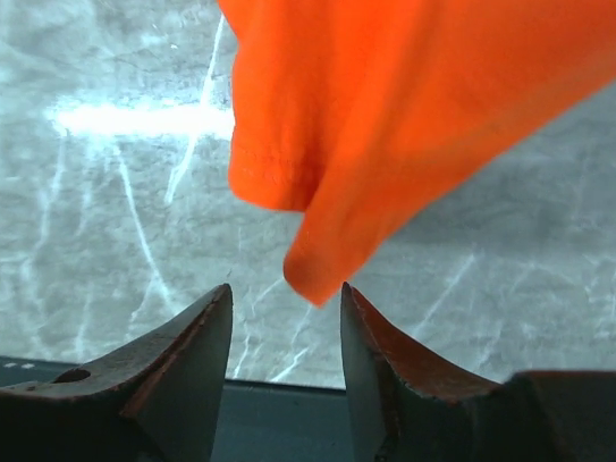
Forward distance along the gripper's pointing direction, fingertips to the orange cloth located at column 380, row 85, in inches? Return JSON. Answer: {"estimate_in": 1.8}
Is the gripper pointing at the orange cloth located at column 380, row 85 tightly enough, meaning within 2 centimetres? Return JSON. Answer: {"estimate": false}
